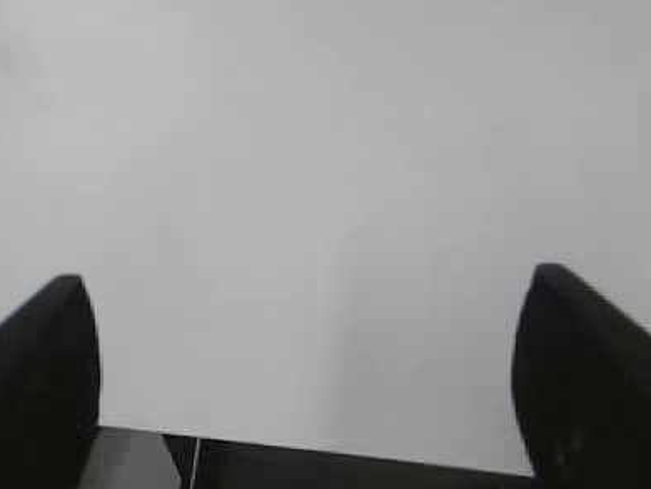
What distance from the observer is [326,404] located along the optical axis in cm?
33.4

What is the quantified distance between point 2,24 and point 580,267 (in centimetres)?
24.7

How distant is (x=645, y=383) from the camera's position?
9.0 cm

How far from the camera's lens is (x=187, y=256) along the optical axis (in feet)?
1.07

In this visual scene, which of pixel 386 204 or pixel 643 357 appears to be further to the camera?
pixel 386 204

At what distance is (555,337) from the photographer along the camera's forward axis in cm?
10.9

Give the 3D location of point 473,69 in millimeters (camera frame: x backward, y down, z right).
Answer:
(-322, -70, 59)

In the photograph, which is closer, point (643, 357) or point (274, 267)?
point (643, 357)

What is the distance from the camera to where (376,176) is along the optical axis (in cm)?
32.5

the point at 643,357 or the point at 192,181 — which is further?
the point at 192,181

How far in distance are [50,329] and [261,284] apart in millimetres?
229

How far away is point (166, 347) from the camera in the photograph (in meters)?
0.33

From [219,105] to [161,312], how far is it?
0.279 ft

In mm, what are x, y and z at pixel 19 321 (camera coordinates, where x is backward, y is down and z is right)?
(-101, 9, -37)

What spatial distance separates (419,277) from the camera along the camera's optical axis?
33.1 cm

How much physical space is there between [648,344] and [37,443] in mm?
72

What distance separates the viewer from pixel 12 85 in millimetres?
314

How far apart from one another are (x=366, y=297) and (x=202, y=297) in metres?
0.07

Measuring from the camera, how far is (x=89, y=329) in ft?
0.38

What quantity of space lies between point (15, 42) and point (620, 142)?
241mm

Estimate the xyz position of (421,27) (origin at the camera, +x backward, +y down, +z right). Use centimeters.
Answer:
(-31.8, -8.6, 3.8)
